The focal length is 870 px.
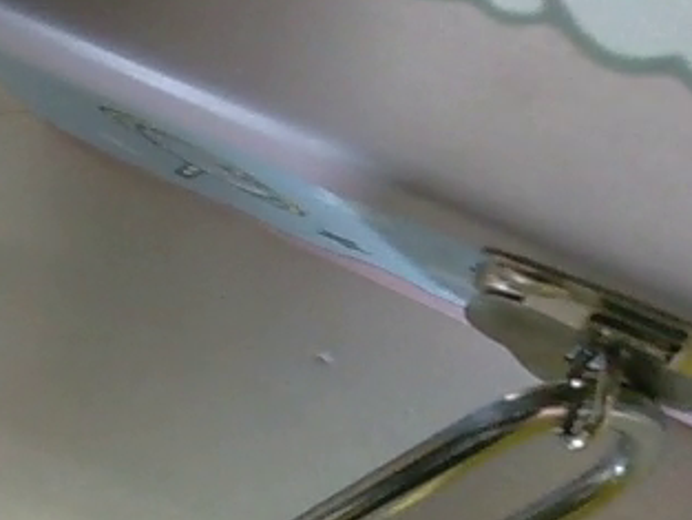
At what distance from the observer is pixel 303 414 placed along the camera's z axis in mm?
120

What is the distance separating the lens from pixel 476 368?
4.67 inches

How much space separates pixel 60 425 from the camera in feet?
0.40

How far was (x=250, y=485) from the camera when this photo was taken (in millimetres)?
119

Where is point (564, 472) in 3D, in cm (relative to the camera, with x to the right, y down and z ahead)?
(2.9, 2.8, 11.6)

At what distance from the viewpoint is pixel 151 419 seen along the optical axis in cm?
12.1

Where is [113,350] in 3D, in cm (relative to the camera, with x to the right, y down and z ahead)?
(-3.4, 1.3, 12.3)

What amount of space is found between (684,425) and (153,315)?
7.3 cm

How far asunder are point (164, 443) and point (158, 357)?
0.01 m

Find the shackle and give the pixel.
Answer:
(376, 505)

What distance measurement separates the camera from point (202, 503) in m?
0.12

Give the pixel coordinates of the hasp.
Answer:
[604, 337]

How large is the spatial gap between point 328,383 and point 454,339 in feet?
0.06

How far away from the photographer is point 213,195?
0.398 ft

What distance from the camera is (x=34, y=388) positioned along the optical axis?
12.3 centimetres
